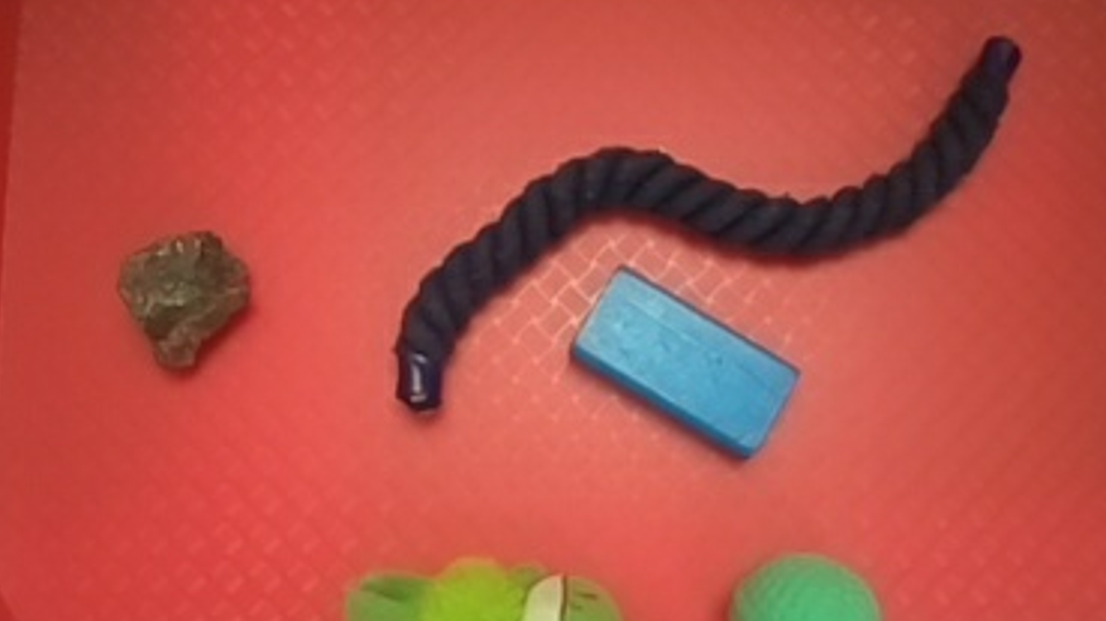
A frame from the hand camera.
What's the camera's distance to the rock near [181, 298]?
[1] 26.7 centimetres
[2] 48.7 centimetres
[1]
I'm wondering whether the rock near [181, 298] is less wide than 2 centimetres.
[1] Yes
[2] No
[2]
